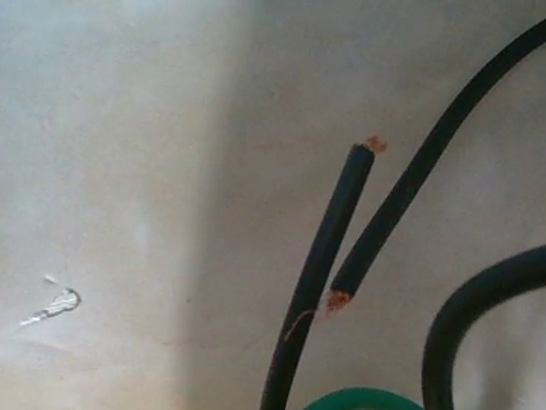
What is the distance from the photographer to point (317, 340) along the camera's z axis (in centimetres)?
8.7

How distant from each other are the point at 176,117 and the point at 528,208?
0.179 ft

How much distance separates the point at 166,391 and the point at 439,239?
46 millimetres

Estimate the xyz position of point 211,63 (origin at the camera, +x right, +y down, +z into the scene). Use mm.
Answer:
(-9, -21, 92)

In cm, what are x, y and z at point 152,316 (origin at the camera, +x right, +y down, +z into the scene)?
(-1.8, 1.6, 8.7)

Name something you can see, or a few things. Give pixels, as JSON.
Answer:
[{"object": "green cable", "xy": [342, 406]}, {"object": "black cable", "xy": [313, 289]}]

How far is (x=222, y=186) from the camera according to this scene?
9.0cm

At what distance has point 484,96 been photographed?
0.092 metres

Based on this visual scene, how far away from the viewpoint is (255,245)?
0.089 m

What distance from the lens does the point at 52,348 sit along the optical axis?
8.6cm

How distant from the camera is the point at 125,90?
3.58 inches

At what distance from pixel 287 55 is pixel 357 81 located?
11mm

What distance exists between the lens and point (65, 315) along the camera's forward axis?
0.285 feet

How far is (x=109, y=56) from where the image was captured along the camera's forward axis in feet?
0.300
